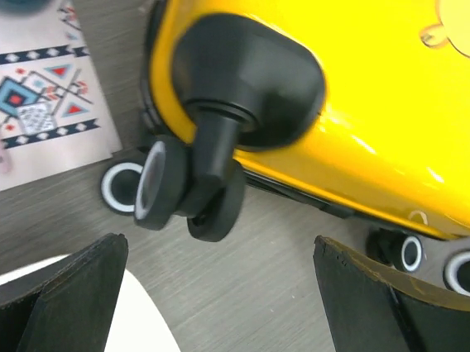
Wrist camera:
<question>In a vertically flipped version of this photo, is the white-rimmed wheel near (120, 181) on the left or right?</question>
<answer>left</answer>
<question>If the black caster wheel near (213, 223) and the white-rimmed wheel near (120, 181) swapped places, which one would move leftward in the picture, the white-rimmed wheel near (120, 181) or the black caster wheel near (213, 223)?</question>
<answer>the black caster wheel</answer>
